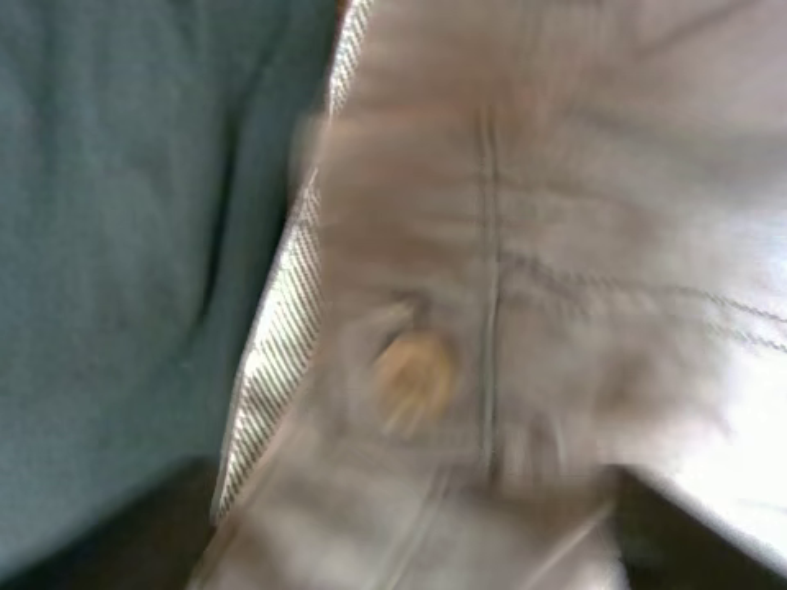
Prompt: What's the left-right, up-down, front-back correction to get the jaws on the grey cloth at pixel column 94, row 115? [millimetres] Roughly is fine.
Response: 96 to the left, then 51 up, then 95 forward

